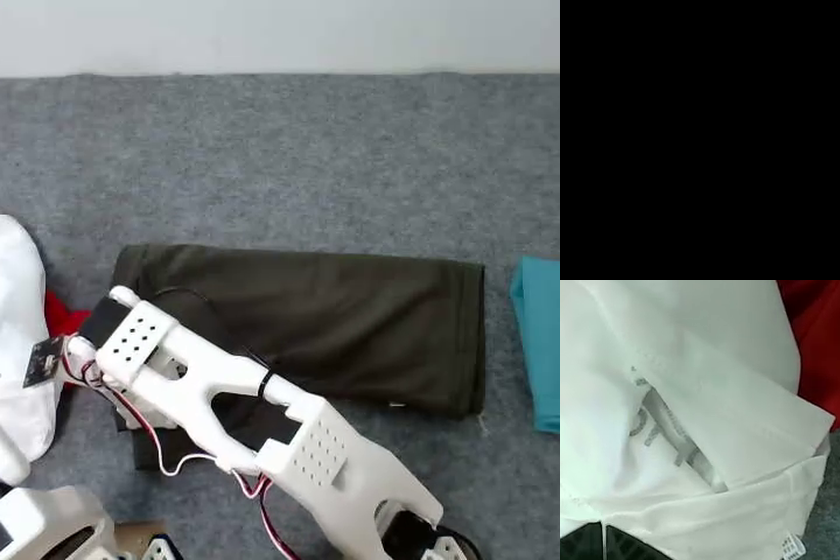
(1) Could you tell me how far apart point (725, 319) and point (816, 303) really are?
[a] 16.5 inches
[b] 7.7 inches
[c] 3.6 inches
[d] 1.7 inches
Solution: d
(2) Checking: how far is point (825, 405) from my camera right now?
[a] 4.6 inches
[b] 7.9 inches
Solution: b
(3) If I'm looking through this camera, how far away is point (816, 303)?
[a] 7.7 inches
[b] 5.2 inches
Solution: a
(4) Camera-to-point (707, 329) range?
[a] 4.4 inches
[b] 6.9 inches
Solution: b
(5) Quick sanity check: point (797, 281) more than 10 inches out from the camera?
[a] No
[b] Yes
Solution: a
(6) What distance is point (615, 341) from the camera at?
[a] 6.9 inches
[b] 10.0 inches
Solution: a
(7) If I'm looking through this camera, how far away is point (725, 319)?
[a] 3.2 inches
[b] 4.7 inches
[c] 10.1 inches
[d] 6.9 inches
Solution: d
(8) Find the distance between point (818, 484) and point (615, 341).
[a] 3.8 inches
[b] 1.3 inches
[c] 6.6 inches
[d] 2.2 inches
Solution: a
